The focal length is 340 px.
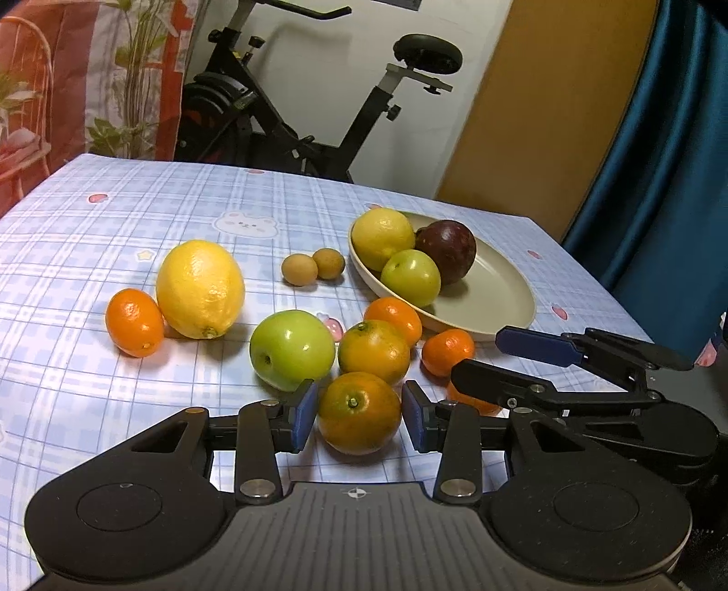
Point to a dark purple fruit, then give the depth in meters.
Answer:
(447, 250), 0.276 meters

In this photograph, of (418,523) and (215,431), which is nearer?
(418,523)

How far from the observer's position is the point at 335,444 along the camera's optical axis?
13.8cm

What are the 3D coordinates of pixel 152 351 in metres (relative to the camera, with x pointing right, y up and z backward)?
(-0.115, -0.025, -0.164)

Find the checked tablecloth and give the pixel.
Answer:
[137, 217]

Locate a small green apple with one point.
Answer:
(411, 276)

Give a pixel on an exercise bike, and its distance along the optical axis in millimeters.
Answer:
[358,133], 916 millimeters

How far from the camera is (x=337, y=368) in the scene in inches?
8.19

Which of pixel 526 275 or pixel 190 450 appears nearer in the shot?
pixel 190 450

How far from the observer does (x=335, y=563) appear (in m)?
0.04

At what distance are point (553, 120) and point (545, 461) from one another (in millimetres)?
712

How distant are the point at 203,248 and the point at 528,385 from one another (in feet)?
0.61

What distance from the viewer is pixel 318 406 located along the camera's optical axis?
5.61 inches

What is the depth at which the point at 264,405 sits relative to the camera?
0.10 m

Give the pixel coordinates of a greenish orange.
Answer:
[360,412]

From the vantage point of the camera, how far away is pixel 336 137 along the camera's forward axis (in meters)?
1.19

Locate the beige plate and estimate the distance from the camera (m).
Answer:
(490,295), 0.327 m

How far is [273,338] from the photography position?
0.542 feet

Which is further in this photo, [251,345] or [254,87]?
[254,87]

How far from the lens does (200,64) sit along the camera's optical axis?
97.9cm

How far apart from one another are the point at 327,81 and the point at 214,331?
4.035 feet

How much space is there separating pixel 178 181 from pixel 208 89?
2.661ft

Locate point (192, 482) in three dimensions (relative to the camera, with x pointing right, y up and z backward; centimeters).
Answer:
(-3.4, -3.6, -5.7)
